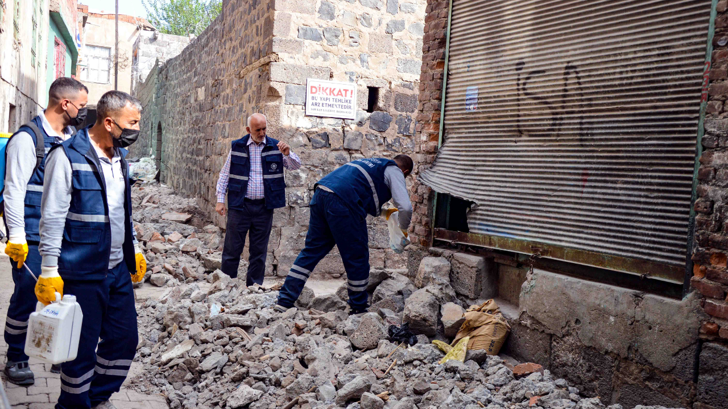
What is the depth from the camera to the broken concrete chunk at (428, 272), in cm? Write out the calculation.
Edge pixels: (417, 272), (449, 272)
Real size across the line of sight: about 27.1 cm
Size in the image = 449 - 417 = 32 px
Focal length: about 570 px
Distance = focal length * real size / size in the image = 570 * 27.1 / 32 = 482.7 cm
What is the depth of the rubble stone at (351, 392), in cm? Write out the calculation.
Edge pixels: (335, 403), (369, 379)
Real size across the line of sight: about 24.6 cm
Size in the image = sqrt((369 - 335)^2 + (403 - 379)^2) = 42 px
Distance = focal length * real size / size in the image = 570 * 24.6 / 42 = 333.9 cm
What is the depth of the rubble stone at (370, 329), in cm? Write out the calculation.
Edge pixels: (378, 314), (358, 348)
Real size across the line of sight: about 29.0 cm
Size in the image = sqrt((378 - 358)^2 + (348 - 314)^2) = 39 px
Distance = focal length * real size / size in the image = 570 * 29.0 / 39 = 423.8 cm
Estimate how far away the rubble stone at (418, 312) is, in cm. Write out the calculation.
Edge pixels: (420, 289), (420, 334)
Real size across the line of sight: about 33.2 cm
Size in the image = 334 - 289 = 45 px
Distance = focal length * real size / size in the image = 570 * 33.2 / 45 = 420.5 cm
